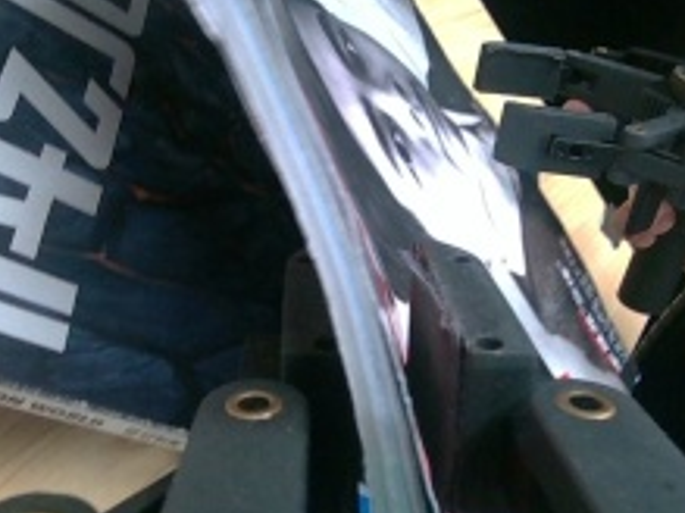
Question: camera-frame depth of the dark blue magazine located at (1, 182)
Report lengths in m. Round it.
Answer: 0.13

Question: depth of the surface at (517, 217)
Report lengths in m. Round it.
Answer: 0.28

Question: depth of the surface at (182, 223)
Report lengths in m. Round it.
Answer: 0.15

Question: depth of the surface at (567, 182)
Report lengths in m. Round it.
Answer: 0.52

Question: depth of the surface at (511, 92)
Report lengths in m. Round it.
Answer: 0.34

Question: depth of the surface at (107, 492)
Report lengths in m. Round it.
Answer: 0.17

